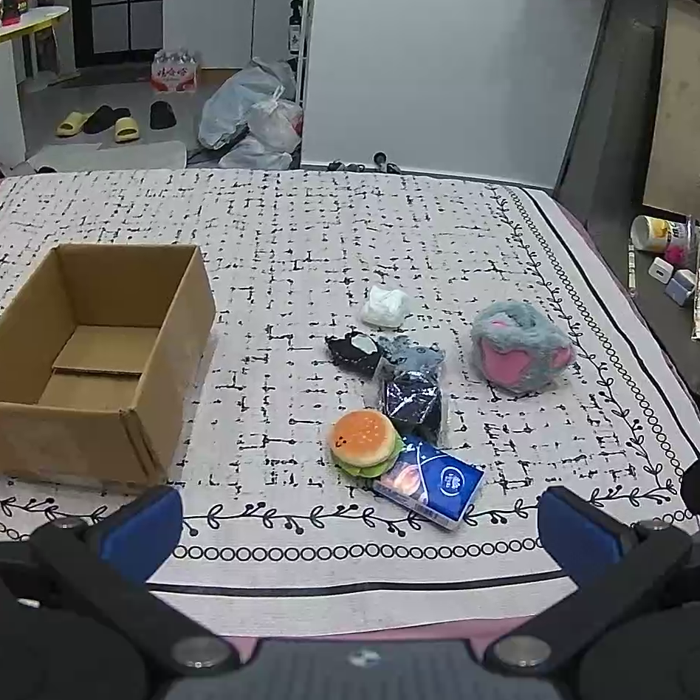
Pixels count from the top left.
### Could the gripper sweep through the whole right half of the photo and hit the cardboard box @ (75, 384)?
no

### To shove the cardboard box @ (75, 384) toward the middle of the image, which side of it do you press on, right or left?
left

